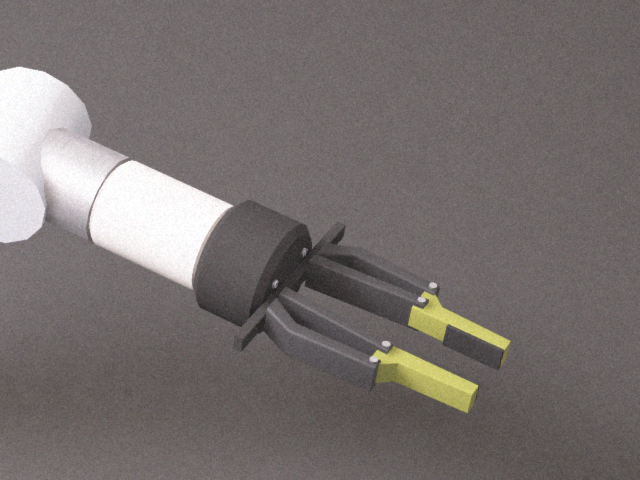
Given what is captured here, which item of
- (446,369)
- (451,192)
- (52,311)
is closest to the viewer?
(446,369)

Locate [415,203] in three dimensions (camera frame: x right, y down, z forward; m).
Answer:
(0.071, -0.027, 1.496)

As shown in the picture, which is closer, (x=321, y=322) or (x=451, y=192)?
(x=321, y=322)

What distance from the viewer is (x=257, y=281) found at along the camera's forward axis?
3.644ft

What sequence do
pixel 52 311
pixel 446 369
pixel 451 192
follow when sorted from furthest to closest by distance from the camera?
1. pixel 451 192
2. pixel 52 311
3. pixel 446 369

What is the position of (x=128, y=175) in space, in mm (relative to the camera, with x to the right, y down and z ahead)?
(-109, -37, 1152)

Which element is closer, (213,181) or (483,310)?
(483,310)

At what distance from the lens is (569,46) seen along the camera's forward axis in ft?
5.367

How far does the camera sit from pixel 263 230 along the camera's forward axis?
1.121 metres

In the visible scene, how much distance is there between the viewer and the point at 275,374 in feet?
4.489

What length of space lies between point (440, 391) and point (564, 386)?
0.294 metres

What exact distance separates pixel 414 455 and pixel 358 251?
0.215 meters

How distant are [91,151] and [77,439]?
0.243 m

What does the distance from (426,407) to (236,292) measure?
0.273 meters

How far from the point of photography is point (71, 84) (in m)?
1.587

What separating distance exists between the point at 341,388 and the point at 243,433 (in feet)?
0.252

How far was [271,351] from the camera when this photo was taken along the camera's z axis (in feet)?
4.539

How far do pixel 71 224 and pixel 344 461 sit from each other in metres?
0.268

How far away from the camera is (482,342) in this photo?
1.115 m

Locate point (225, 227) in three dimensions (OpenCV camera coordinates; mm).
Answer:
(-52, -7, 1122)

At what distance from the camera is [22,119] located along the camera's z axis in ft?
3.827

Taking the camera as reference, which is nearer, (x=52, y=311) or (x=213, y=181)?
(x=52, y=311)

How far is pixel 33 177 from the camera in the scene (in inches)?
45.31
